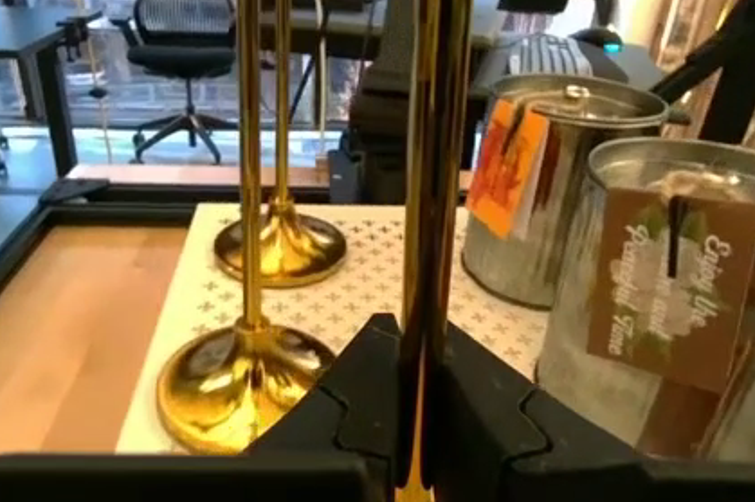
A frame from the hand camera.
**Question:** Pretend the robot grabs the orange tag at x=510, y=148 and brings it to the gold candlestick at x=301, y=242. Does the gripper carry it left or right in the frame?
**Answer:** Left.

**Question:** Considering only the vertical axis of the image, is the gold candlestick down or up from the orange tag?
**Answer:** Down.

